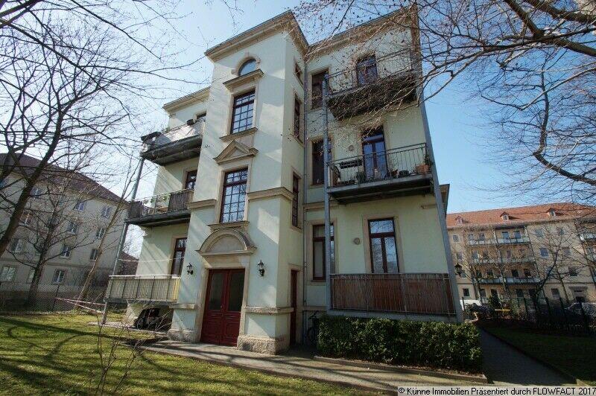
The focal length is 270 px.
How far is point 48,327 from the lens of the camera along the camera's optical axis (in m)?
11.1

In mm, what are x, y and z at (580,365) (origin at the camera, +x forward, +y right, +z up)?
(7359, 7754, -4587)

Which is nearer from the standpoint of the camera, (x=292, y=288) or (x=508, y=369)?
(x=508, y=369)

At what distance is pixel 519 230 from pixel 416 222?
44841mm

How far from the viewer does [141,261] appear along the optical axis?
1418 centimetres

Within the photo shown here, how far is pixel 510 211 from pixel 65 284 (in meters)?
64.7

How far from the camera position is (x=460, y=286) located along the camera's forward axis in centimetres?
4734

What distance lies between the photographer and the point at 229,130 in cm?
1266

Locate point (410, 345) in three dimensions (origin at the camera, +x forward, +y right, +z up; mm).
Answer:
(7133, 2980, -3911)

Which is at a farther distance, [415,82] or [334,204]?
[334,204]

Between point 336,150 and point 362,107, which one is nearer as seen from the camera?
point 362,107

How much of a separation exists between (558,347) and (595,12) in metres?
11.3

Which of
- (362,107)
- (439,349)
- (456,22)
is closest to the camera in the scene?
(456,22)

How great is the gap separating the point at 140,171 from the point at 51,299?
13190mm

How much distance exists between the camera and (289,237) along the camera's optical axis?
10344 millimetres

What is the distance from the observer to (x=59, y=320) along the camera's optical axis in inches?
535

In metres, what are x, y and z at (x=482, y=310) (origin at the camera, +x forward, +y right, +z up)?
(23.11, 15.88, -9.72)

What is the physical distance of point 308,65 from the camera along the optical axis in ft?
46.6

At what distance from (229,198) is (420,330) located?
8341mm

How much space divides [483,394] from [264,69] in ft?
44.8

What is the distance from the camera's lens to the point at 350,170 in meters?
11.1

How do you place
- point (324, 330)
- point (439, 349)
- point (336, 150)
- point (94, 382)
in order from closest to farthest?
point (94, 382) → point (439, 349) → point (324, 330) → point (336, 150)

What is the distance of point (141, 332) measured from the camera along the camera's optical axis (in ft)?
37.4
